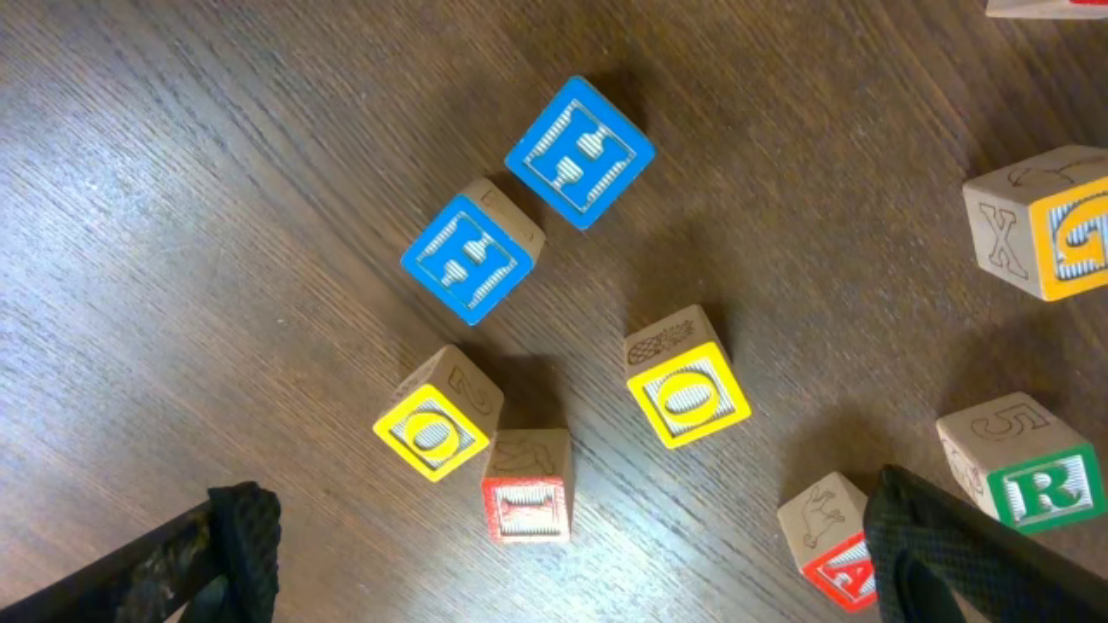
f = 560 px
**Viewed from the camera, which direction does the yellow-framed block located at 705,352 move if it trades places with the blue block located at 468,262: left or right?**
Left.

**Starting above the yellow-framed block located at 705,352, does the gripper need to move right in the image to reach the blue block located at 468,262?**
No.

